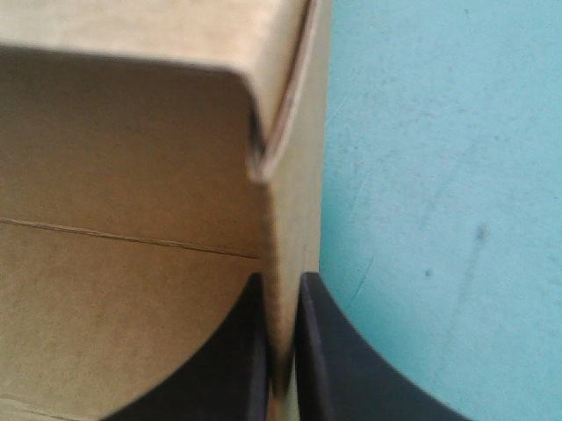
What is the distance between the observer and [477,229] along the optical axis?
0.250 meters

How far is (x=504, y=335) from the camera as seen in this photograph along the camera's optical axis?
0.776ft

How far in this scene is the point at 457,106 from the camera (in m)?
0.268

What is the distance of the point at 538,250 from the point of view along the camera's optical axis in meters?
0.243

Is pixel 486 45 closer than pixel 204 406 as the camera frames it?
No

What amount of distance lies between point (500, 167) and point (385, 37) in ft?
0.362

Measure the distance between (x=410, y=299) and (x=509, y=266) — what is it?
57mm

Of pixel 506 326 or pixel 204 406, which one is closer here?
pixel 204 406

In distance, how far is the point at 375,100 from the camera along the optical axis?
0.908ft

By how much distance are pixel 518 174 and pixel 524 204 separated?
18mm

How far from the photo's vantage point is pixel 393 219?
0.258 m

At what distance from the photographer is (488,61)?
0.271 m

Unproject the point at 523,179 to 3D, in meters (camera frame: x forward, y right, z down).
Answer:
(0.253, 0.141, -0.006)

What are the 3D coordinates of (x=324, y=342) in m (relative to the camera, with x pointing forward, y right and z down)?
(0.083, 0.009, 0.029)

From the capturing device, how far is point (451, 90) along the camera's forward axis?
271 millimetres

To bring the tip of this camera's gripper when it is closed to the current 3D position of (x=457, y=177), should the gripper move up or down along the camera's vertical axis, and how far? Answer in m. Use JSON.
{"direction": "up", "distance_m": 0.039}

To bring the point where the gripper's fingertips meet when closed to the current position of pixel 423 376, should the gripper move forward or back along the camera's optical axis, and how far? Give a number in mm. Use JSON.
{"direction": "forward", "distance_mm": 116}

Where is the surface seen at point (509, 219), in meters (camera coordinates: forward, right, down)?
(0.249, 0.131, 0.017)

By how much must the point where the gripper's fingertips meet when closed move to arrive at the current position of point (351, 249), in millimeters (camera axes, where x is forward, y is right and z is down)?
(136, 42, 3)

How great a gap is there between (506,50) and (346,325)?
0.248m

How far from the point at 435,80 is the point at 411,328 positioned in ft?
0.497

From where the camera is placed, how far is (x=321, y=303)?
10.0cm

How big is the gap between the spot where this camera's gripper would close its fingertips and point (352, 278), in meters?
0.140
